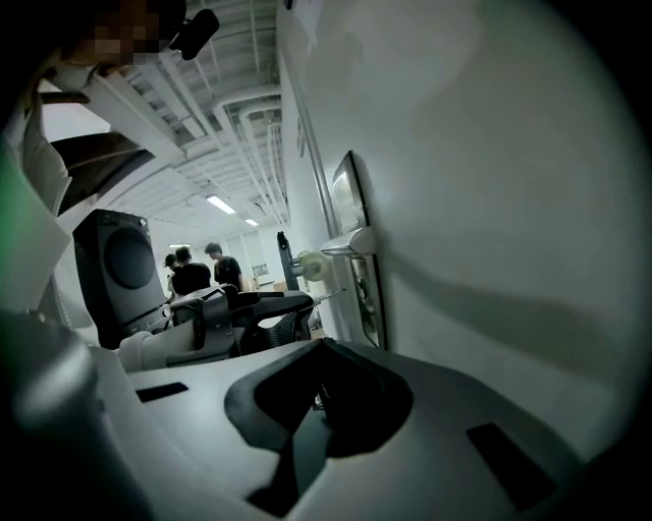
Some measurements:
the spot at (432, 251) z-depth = 11.3 cm
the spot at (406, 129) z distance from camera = 9.4 cm
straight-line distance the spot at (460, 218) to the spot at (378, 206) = 9.9 cm
